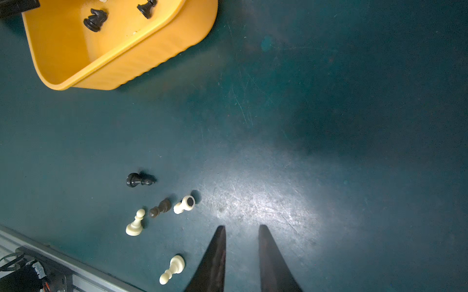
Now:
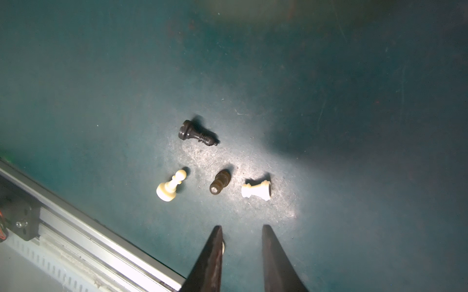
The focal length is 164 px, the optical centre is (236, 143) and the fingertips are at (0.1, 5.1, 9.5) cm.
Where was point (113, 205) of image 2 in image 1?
[113, 255]
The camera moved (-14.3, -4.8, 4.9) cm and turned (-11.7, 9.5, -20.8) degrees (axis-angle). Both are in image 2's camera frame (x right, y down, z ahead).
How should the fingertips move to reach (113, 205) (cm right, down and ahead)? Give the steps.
Match in image 1: (113, 255)
Lens distortion: small
Corrected for the turn = (113, 255) rotated by (11.7, -9.5, 20.8) degrees = (49, 169)
Shift in x = 49 - 113 = -64 px
Pixels from centre = 49 - 236 = -187 px
Depth = (focal length × move right - pixels from centre × move ahead) / shift = (164 × (-14.3) - (-187) × 4.9) / (-64) = (-2345.2 - (-916.3)) / (-64) = -1428.9 / (-64) = 22.3 cm
Right of the camera ≈ -16.8 cm
Down from the camera ≈ 7.9 cm
From the fingertips = (right, down, depth) - fingertips = (-16.8, 7.9, 22.3) - (0.1, 5.1, 9.5) = (-16.9, 2.8, 12.8) cm
Between the fingers? no
